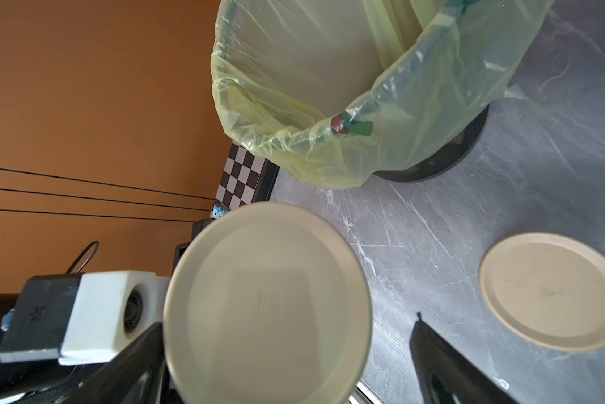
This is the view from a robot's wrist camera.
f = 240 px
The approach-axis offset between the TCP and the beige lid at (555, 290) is 0.074m.
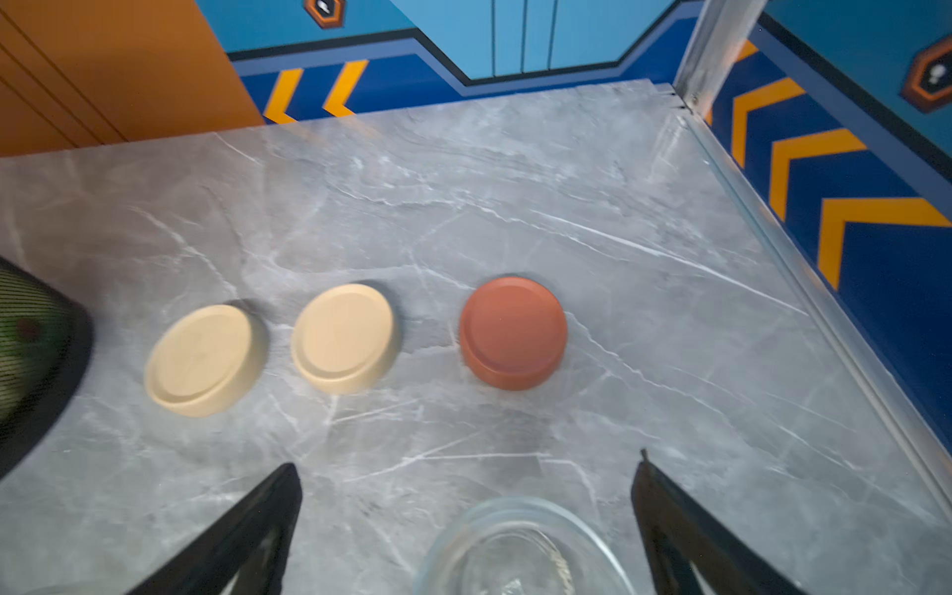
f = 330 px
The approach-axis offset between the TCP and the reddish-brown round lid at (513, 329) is 0.154m.
